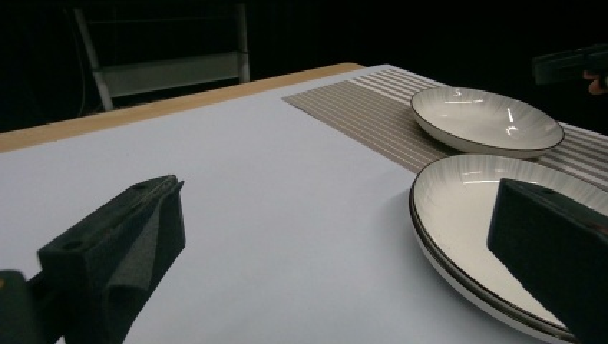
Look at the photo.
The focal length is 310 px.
> Give me the direct distance from the surface at (339, 297) to the surface at (222, 50). Tell me briefly.
My estimate is 175.6 cm.
> Distance, the surface at (399, 192) to the surface at (26, 254)? Tell me briefly.
Just about 31.0 cm.
> Say the depth of the surface at (66, 151). Tell me briefly.
Depth: 33.6 cm.
> From the camera's point of view, is the surface at (222, 50) more than 80 cm away?
Yes
> Find the depth of the surface at (399, 192). Tell me briefly.
31.0 cm from the camera.
